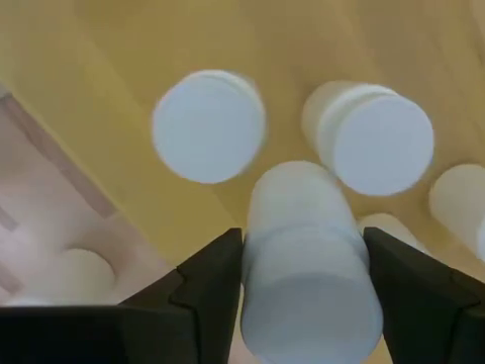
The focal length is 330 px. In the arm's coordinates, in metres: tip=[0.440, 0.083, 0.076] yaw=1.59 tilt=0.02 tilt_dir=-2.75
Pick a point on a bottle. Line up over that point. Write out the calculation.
Bottle: at (302, 252)
Going straight down, the gripper lands at: (304, 240)
Offset right in the image ≈ -0.003 m
Offset up in the image ≈ 0.010 m, ignoring height (the point only appears below the landing spot because of the viewpoint)
Image right, in the arm's axes = (cos(yaw), sin(yaw)) = (cos(1.59), sin(1.59)) = (-0.019, 1.000)
Image up, in the arm's axes = (-sin(yaw), cos(yaw)) = (-1.000, -0.019)
Move = offset right * image right + offset up * image up = -0.003 * (-0.019, 1.000) + 0.010 * (-1.000, -0.019) = (-0.010, -0.003) m
New position = tip + move = (0.440, 0.083) + (-0.010, -0.003) = (0.430, 0.080) m
Length of the move = sqrt((-0.010)^2 + (-0.003)^2) = 0.010 m
Lined up before the move (within 0.02 m)? 0.010 < 0.02, so yes
